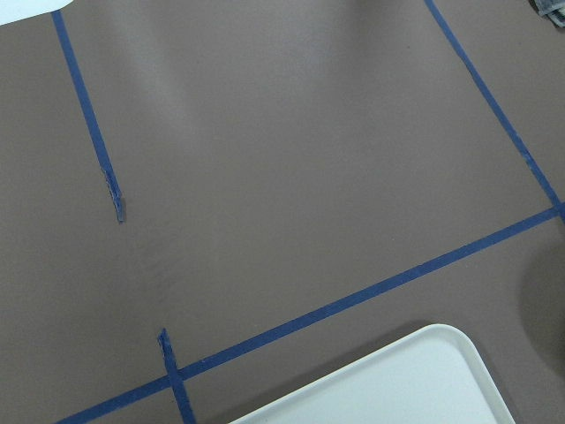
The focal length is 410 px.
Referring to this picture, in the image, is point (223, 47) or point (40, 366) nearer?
point (40, 366)

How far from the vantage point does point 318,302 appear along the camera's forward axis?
0.371 meters

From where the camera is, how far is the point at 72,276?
0.364 metres

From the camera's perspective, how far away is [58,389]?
33.6cm

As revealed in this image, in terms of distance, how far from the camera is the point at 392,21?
1.532ft

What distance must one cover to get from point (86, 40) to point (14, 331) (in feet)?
0.976

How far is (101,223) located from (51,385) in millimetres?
141

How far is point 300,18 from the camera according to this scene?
460 mm

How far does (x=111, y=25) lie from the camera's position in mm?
441

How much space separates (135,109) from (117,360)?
0.787ft

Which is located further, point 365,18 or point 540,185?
point 365,18

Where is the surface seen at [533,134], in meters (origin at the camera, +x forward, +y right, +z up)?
(0.435, 0.266, 0.085)

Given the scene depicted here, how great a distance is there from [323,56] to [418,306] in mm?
277

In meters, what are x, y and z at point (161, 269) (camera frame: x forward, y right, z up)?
(0.370, -0.110, -0.050)

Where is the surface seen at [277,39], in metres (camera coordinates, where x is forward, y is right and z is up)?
(0.449, -0.006, 0.192)

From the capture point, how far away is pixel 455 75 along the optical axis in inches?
17.77

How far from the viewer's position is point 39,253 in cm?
36.7

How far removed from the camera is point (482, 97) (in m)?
0.445

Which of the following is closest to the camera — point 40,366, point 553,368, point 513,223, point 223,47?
point 40,366

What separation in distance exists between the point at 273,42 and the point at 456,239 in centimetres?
28.2

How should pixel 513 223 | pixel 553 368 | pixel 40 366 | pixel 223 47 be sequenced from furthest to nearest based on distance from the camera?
pixel 223 47, pixel 513 223, pixel 553 368, pixel 40 366

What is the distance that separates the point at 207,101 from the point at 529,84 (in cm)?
35.4

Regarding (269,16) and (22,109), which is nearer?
(22,109)
